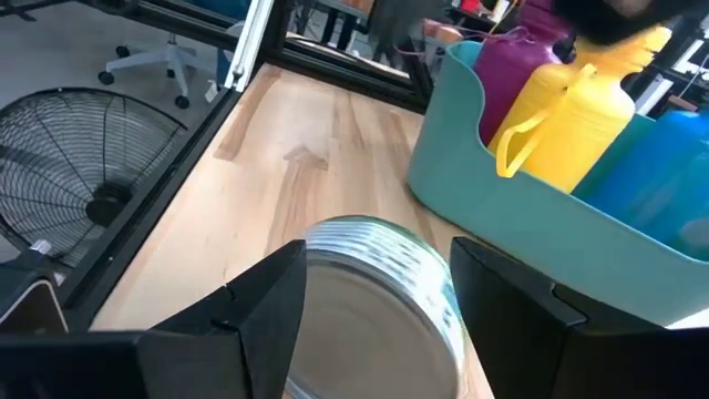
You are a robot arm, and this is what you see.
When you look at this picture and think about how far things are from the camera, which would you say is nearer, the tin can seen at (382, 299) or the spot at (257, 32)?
The tin can seen at (382, 299).
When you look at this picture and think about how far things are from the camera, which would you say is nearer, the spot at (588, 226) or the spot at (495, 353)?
The spot at (495, 353).
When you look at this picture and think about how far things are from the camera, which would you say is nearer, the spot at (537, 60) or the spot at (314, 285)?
The spot at (314, 285).
